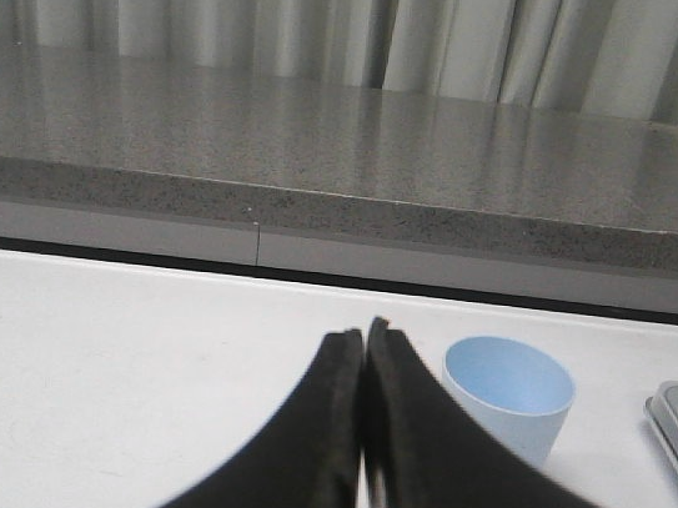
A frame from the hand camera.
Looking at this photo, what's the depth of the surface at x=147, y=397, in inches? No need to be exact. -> approx. 17 inches
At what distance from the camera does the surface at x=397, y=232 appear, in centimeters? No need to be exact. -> approx. 57 centimeters
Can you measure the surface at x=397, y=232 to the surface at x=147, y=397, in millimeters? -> approx. 261 millimeters
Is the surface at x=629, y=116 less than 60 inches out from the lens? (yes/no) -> yes
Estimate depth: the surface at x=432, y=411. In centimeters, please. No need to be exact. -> approx. 9 centimeters
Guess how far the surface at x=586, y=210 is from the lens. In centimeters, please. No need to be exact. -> approx. 59 centimeters
